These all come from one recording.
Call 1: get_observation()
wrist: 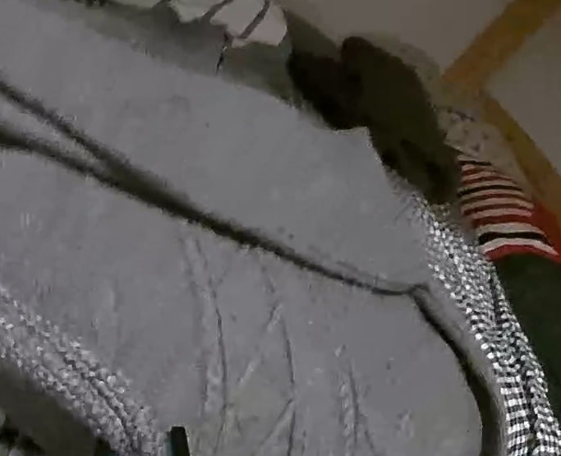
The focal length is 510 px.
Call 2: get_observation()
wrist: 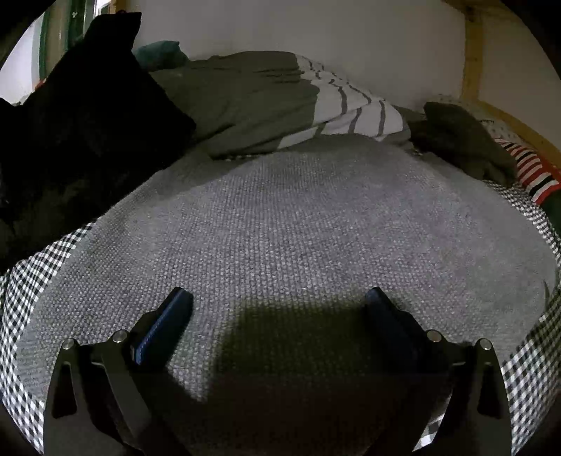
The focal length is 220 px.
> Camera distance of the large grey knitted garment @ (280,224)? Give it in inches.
6.5 inches
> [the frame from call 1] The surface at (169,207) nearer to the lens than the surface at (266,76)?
yes
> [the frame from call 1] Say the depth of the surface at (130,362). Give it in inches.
8.0 inches
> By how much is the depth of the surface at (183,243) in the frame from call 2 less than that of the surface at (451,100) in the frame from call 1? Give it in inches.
41.5 inches
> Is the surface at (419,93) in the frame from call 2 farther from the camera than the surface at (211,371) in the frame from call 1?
yes
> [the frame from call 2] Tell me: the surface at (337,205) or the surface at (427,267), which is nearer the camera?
the surface at (427,267)
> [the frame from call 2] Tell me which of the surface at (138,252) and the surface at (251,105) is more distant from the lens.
the surface at (251,105)
